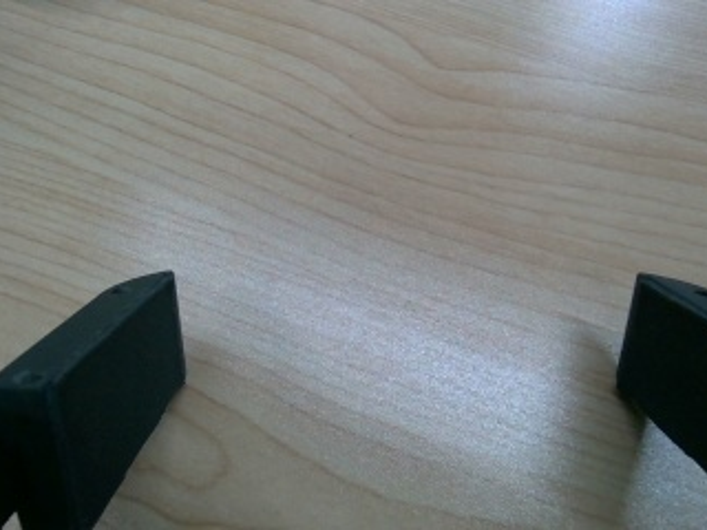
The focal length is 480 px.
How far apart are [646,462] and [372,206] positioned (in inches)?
3.13

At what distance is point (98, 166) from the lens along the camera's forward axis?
0.126m

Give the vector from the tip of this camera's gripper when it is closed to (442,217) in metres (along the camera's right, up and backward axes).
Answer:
(0.012, 0.018, -0.006)

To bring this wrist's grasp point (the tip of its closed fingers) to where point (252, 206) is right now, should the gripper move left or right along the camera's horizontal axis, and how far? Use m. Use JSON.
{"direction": "left", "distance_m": 0.035}

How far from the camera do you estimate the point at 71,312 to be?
0.107m

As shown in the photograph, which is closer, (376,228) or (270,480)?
(270,480)

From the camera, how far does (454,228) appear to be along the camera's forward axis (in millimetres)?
117

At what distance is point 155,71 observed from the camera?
0.465 feet

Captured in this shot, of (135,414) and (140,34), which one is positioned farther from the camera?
(140,34)

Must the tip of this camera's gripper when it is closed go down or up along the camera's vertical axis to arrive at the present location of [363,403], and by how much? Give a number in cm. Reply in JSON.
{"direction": "down", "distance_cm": 2.2}

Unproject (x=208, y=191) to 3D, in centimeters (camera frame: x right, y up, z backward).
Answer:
(-3.7, 1.9, -12.2)

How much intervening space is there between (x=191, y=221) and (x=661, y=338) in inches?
3.98

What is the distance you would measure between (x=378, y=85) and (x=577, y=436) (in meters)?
0.103

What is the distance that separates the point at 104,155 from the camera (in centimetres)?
12.8

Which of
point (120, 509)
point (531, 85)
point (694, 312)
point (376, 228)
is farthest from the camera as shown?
point (531, 85)

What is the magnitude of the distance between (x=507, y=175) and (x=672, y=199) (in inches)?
1.64

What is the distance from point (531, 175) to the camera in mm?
123

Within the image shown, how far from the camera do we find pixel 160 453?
0.094 m

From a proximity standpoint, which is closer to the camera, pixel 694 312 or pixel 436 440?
pixel 694 312

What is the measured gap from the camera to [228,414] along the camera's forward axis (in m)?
0.098

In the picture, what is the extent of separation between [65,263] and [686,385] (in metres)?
0.127

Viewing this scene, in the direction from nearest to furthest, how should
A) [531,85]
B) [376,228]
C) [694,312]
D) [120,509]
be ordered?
[694,312] < [120,509] < [376,228] < [531,85]

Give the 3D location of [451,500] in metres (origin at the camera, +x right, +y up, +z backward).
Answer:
(0.019, -0.045, -0.090)

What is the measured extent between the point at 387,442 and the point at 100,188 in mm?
94

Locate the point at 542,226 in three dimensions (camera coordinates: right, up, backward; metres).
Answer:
(0.046, 0.009, -0.117)

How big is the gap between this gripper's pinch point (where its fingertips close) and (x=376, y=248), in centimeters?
1.1

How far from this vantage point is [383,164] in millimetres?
125
